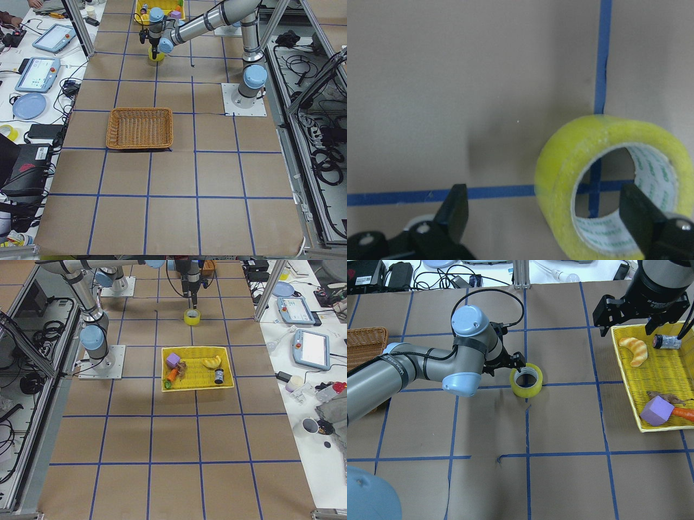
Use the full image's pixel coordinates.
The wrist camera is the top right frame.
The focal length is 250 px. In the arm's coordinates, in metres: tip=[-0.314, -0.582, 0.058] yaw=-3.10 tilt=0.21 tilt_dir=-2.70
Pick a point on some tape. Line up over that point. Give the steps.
Tape: pixel (564, 162)
Going straight down, the gripper lands at: (527, 168)
Gap right in the image ≈ 0.016 m
Gap up in the image ≈ 0.016 m
Image right, in the arm's axes = (cos(yaw), sin(yaw)) = (cos(-3.10), sin(-3.10)) = (-0.999, -0.042)
Image up, in the arm's axes = (-sin(yaw), cos(yaw)) = (0.042, -0.999)
Move = gap right × image right + gap up × image up = 0.016 × (-0.999, -0.042) + 0.016 × (0.042, -0.999) = (-0.015, -0.017) m
Target = tip + move = (-0.314, -0.582) + (-0.015, -0.017) = (-0.329, -0.599) m
Length of the move = √((-0.015)² + (-0.017)²) = 0.023 m
Lined up to begin with (within 0.02 m)? 0.023 ≥ 0.02, so no
